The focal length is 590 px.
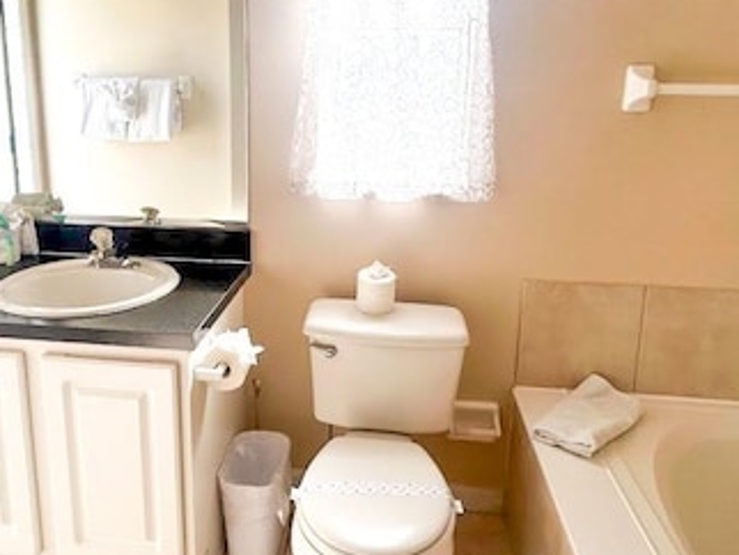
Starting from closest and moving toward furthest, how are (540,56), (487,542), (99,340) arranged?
(99,340), (540,56), (487,542)

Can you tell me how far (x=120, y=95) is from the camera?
63.9 inches

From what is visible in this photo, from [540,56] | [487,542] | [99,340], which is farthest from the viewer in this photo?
[487,542]

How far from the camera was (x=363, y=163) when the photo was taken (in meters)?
1.64

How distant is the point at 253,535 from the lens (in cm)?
170

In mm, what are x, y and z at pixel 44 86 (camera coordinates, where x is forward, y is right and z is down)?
(1634, -986, -584)

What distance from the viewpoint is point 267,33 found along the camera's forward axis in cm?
157

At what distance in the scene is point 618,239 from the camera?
174 centimetres

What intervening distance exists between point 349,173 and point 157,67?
644mm

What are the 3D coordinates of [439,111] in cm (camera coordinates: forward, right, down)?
(160, 18, -47)

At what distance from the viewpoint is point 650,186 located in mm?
1685

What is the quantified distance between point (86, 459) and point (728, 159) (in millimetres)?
1824

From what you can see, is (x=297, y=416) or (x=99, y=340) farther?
(x=297, y=416)

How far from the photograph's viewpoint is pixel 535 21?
1545mm

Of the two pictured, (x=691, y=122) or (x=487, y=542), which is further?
(x=487, y=542)

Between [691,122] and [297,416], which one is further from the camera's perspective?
[297,416]

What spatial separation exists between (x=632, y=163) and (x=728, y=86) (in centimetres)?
29

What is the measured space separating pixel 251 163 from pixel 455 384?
843 mm

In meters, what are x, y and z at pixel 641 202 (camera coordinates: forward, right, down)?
(1.70, 0.74, -0.22)

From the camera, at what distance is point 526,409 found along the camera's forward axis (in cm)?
175

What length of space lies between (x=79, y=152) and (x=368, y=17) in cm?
96

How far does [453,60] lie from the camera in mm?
1557

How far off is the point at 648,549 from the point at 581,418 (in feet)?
1.28
